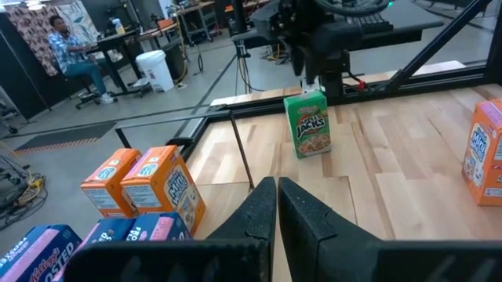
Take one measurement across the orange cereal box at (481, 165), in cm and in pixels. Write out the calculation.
Physical size ≈ 13.6 cm
Edges: (481, 103), (481, 204)
Size in the image = 204 - 103 = 101 px
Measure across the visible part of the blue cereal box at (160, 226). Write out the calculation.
Physical size ≈ 4.4 cm
Edges: (133, 227), (185, 226)
Size in the image = √((185 - 133)² + (227 - 226)²) = 52 px
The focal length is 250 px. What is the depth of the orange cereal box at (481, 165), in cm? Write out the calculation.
Depth = focal length · physical size / size in the image = 250 · 13.6 / 101 = 33.7 cm
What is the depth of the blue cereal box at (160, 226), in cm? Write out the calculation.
Depth = focal length · physical size / size in the image = 250 · 4.4 / 52 = 21.2 cm
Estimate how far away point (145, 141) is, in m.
2.786
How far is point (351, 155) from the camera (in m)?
0.494
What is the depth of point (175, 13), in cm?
474.3
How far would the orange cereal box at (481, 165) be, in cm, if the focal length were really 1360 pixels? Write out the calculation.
Depth = focal length · physical size / size in the image = 1360 · 13.6 / 101 = 183.1 cm
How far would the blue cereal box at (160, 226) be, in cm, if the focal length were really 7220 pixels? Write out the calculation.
Depth = focal length · physical size / size in the image = 7220 · 4.4 / 52 = 610.9 cm
